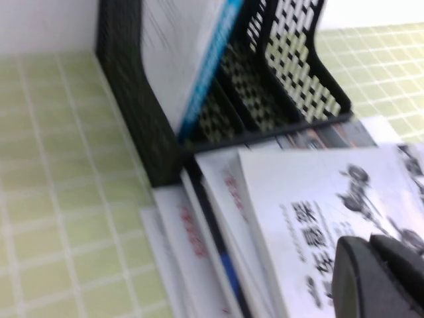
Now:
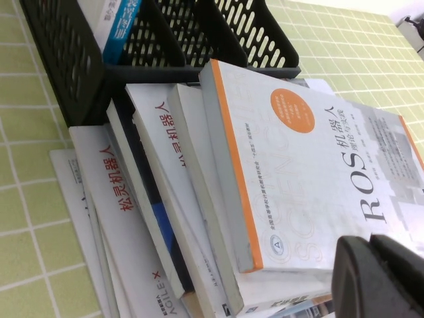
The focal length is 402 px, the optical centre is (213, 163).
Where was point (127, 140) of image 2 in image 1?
[197, 200]
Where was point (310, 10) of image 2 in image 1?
[370, 33]
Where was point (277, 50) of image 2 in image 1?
[331, 96]
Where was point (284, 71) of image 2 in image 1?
[337, 119]
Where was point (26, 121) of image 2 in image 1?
[120, 185]
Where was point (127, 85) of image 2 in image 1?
[195, 154]
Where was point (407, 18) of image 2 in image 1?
out of view
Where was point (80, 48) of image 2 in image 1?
[157, 127]
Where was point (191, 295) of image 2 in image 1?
out of view
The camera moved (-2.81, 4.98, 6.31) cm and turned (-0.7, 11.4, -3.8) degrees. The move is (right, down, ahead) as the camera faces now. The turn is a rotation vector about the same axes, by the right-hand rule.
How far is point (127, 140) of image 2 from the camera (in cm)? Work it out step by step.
Same point in image 1: (197, 200)
Lens distortion: small
Without the rotation = (197, 200) rotated by (0.7, -11.4, 3.8) degrees = (113, 192)
Parallax in y = 192 - 140 = 52 px
Pixels from centre = 192 - 163 = 29 px
Depth = (focal length · move down - pixels from centre · move ahead) / parallax = (402 · 4.98 - 29 · 6.31) / 52 = (2001.96 - 182.99) / 52 = 1818.97 / 52 = 35.0 cm
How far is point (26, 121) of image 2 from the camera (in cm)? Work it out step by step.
Same point in image 1: (120, 185)
Lens distortion: small
Without the rotation = (120, 185) rotated by (0.7, -11.4, 3.8) degrees = (29, 172)
Parallax in y = 172 - 121 = 51 px
Pixels from centre = 172 - 163 = 9 px
Depth = (focal length · move down - pixels from centre · move ahead) / parallax = (402 · 4.98 - 9 · 6.31) / 51 = (2001.96 - 56.79) / 51 = 1945.17 / 51 = 38.1 cm
